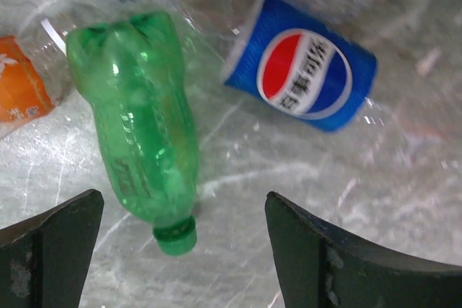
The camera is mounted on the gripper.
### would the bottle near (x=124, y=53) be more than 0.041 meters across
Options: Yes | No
Yes

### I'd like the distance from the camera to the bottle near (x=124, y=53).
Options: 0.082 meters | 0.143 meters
0.143 meters

